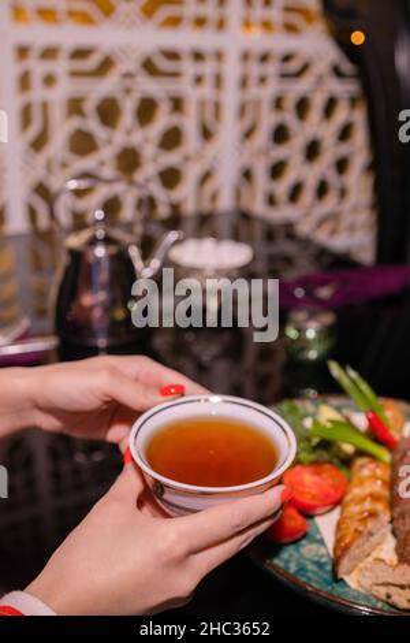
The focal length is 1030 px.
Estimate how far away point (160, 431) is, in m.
0.88
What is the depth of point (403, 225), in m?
1.73
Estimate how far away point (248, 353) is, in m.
1.27
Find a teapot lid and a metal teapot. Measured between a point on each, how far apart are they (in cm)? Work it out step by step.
Teapot lid: pixel (97, 235), depth ≈ 126.9 cm
Metal teapot: pixel (100, 275), depth ≈ 125.5 cm
Offset in the image plane ≈ 5.0 cm
Depth offset = 126.9 − 125.5 = 1.4 cm
Total distance = √(offset in the image plane² + depth offset²) = √(5.0² + 1.4²) = 5.2 cm
